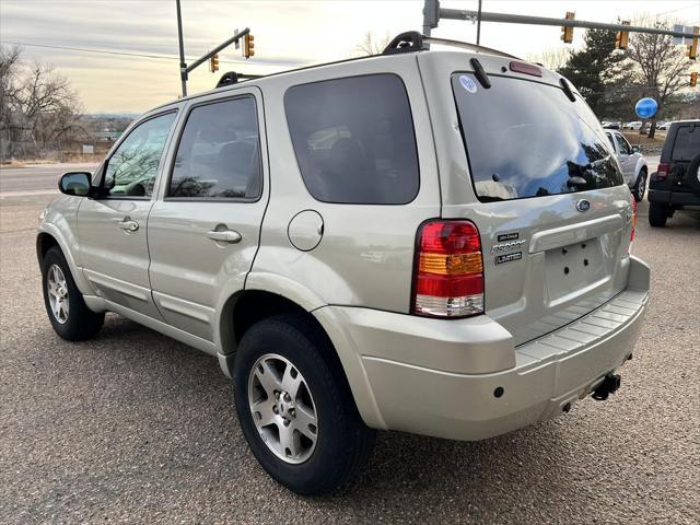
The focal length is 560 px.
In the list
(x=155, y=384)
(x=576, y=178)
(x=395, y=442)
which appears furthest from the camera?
(x=155, y=384)

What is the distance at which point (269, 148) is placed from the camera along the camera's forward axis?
2633mm

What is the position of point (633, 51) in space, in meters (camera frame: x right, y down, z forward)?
(24.87, -18.45, 49.31)

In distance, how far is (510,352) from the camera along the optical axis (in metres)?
2.04

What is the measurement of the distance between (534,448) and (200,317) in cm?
191

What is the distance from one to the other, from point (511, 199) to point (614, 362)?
3.15ft

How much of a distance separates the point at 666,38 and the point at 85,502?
58.4 meters

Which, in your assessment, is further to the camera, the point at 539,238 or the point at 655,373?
the point at 655,373

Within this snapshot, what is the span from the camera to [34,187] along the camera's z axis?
20953mm

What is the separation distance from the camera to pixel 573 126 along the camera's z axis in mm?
2721

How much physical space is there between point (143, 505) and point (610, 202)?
2638mm

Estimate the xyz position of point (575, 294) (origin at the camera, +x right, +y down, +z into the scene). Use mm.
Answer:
(1025, 146, 2555)

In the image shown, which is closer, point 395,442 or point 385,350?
point 385,350

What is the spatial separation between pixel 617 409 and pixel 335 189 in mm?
2292

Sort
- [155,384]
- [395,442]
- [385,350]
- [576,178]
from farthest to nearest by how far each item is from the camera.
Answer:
[155,384], [395,442], [576,178], [385,350]

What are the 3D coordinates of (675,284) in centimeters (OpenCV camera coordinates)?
(366, 25, 632)

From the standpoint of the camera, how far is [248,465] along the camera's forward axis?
9.41 ft

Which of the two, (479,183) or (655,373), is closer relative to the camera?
(479,183)

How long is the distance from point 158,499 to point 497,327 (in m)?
1.74

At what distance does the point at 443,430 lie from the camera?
2.13m

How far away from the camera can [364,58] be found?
234cm

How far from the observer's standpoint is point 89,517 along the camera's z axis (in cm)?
247

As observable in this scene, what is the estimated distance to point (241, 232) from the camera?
8.82ft
